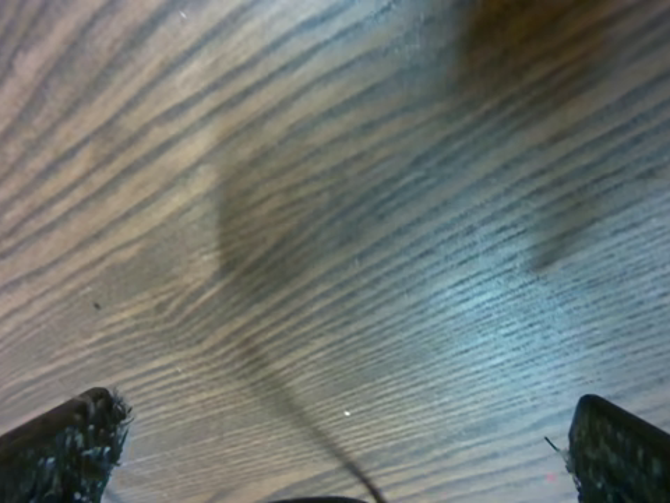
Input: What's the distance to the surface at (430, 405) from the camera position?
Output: Looks like 5.8 in.
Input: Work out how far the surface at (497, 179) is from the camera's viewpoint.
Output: 4.1 in or so.
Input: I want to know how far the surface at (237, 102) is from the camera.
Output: That's 4.3 in.
